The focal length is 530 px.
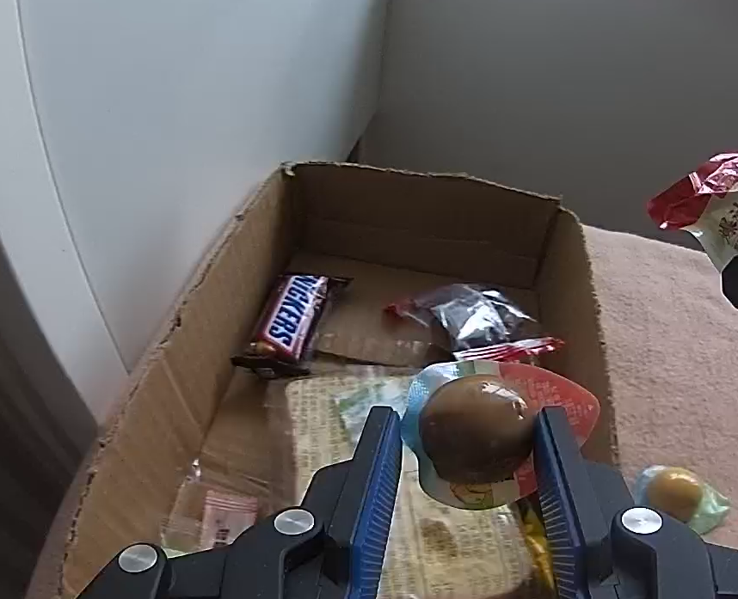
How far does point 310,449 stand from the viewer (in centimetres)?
19.0

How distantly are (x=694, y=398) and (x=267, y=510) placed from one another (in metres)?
0.228

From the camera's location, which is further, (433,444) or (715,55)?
(715,55)

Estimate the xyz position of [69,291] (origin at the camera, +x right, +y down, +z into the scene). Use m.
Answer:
(-0.129, -0.002, 0.201)

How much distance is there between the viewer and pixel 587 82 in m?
0.659

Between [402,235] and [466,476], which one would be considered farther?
[402,235]

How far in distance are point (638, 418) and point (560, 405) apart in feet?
0.526

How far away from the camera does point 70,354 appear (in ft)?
0.674

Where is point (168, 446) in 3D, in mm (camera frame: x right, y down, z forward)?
(-81, 57, 194)

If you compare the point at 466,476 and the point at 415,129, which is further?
the point at 415,129

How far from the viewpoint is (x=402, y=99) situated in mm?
748

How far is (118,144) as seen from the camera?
0.223 metres

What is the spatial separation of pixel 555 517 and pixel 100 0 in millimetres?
237

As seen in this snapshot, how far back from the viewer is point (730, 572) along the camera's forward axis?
0.191ft

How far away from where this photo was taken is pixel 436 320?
0.233 meters

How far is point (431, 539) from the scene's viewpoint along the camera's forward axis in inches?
6.22

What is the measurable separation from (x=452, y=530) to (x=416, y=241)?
0.182 metres

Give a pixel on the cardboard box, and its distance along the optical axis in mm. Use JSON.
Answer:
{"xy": [341, 196], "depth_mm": 298}
